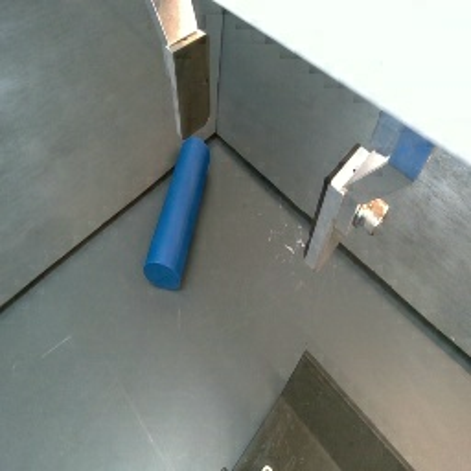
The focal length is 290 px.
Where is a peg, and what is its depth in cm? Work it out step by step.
Location: (177, 216)
Opposite edges: (162, 208), (198, 217)
Apparent size = sqrt((198 - 162)**2 + (217 - 208)**2) = 37 px
Real size ~ 4.2 cm
Distance = focal length * real size / apparent size = 290 * 4.2 / 37 = 32.9 cm
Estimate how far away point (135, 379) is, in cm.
27.5
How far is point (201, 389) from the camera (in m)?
0.271
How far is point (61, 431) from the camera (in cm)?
25.4
